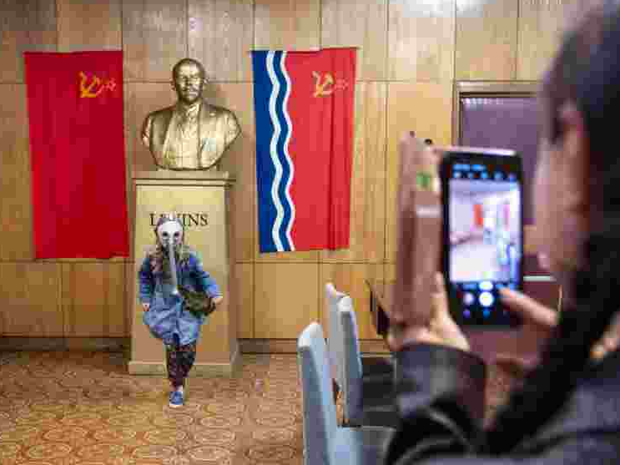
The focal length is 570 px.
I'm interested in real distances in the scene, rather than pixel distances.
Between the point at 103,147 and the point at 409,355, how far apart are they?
16.3 ft

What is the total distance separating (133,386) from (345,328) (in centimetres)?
231

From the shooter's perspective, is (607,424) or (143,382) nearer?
(607,424)

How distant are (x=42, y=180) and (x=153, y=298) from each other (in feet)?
6.89

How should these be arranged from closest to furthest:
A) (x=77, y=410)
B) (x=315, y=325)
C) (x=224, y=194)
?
(x=315, y=325)
(x=77, y=410)
(x=224, y=194)

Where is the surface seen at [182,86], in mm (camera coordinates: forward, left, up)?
(4558, 1039, 1188)

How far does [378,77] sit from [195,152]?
179cm

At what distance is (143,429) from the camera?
134 inches

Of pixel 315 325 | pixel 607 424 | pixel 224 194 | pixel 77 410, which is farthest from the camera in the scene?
pixel 224 194

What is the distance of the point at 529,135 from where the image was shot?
5.08 m

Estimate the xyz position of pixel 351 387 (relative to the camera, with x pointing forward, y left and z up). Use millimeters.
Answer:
(2529, -182, -686)

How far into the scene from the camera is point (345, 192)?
5.17 meters

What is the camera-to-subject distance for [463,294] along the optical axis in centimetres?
64

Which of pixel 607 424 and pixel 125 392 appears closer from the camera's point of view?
pixel 607 424

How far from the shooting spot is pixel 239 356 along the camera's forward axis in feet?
16.3

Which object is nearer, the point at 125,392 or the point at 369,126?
the point at 125,392

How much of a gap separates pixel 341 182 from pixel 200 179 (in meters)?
1.33

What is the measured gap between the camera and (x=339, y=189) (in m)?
5.14

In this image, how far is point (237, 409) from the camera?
3.77 meters

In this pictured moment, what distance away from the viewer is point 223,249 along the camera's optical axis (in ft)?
14.7

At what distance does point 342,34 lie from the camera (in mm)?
5105

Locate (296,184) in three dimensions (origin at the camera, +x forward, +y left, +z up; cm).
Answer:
(512, 12, 43)

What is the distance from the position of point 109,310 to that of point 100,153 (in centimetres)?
146
